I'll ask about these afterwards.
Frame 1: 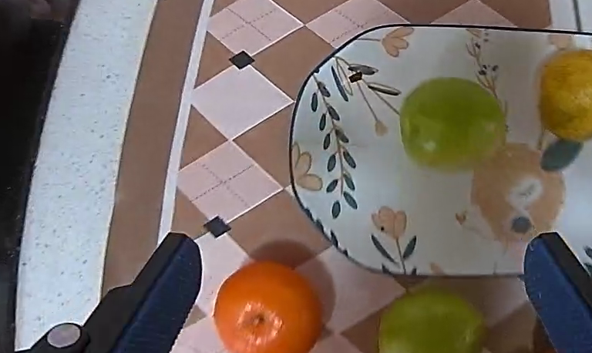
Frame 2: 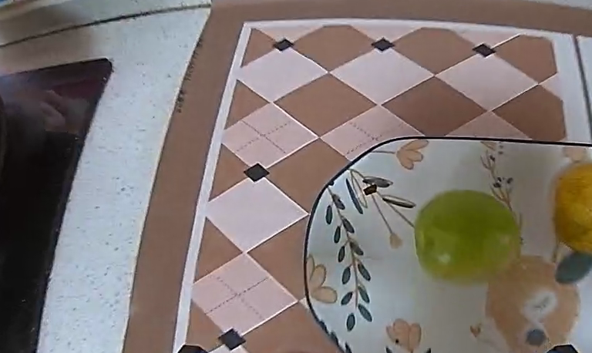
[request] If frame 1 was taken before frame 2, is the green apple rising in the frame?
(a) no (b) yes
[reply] a
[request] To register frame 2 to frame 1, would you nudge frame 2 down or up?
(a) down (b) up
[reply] b
